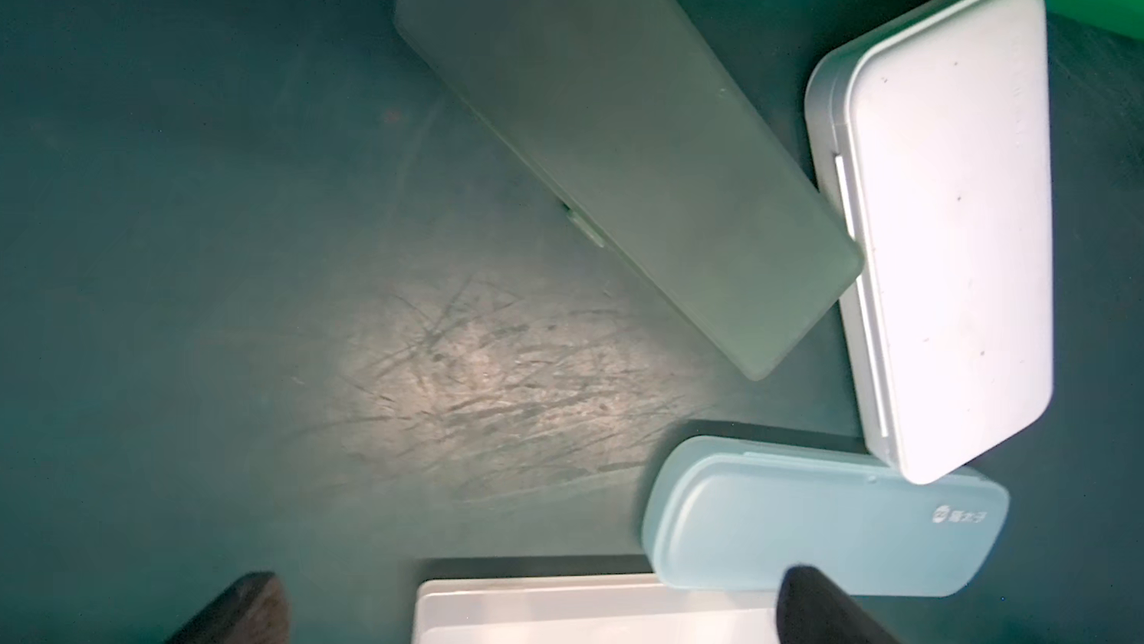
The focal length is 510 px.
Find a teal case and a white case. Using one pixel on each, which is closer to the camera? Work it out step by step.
Teal case: at (751, 510), depth ≈ 25.4 cm
White case: at (924, 100), depth ≈ 19.1 cm
Compare the depths: 19.1 < 25.4
Answer: white case
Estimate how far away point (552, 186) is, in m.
0.179
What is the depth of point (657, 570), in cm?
25.3
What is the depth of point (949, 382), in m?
0.240
